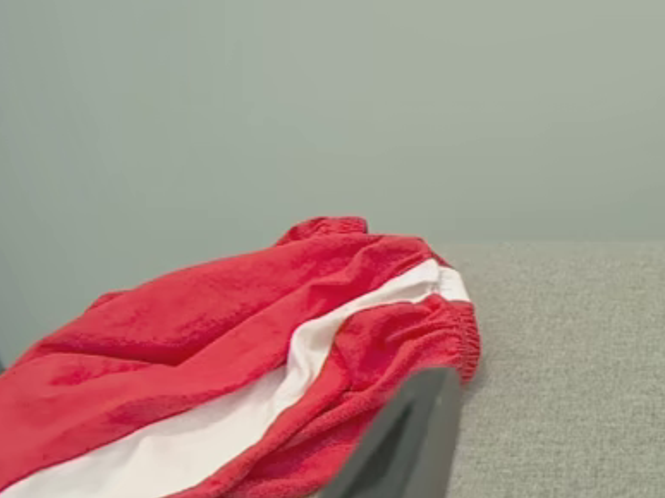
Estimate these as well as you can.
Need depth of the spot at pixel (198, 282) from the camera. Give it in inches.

The spot at pixel (198, 282) appears at a camera distance of 15.9 in.

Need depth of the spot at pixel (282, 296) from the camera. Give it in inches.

The spot at pixel (282, 296) appears at a camera distance of 15.3 in.

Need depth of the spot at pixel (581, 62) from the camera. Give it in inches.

The spot at pixel (581, 62) appears at a camera distance of 28.5 in.

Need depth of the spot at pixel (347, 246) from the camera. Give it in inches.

The spot at pixel (347, 246) appears at a camera distance of 15.8 in.

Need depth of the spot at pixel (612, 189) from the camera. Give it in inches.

The spot at pixel (612, 189) appears at a camera distance of 30.0 in.

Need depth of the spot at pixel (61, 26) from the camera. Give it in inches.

The spot at pixel (61, 26) appears at a camera distance of 34.7 in.

